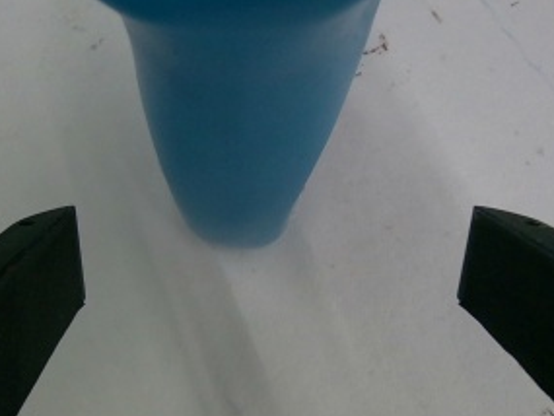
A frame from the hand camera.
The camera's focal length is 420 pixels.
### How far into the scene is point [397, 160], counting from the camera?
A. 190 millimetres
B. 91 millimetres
A

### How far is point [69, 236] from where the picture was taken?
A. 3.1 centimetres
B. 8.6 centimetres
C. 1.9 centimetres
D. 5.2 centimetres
B

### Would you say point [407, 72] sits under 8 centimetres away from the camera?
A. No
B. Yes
A

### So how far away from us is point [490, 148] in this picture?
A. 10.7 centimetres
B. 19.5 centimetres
B

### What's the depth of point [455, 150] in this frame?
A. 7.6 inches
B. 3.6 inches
A

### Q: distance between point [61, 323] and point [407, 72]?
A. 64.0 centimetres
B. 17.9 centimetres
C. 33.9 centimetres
B

